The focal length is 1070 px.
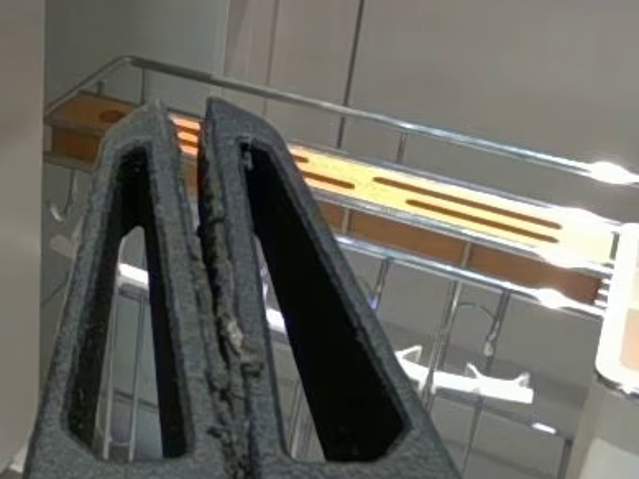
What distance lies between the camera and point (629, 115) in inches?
31.59

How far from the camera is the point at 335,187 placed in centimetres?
66.9

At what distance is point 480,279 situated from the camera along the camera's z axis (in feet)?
2.106

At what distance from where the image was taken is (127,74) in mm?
787

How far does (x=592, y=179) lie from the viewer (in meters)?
0.832

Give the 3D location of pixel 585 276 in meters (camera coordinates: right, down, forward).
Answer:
(0.141, 0.020, 0.635)

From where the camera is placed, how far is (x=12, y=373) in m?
0.569

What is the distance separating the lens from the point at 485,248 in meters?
0.650

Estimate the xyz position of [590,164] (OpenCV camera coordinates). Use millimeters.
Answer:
(188, -55, 824)

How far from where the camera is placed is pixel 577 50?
2.582ft

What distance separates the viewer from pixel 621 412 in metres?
0.550

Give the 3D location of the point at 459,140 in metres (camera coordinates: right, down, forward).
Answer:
(0.098, -0.075, 0.833)
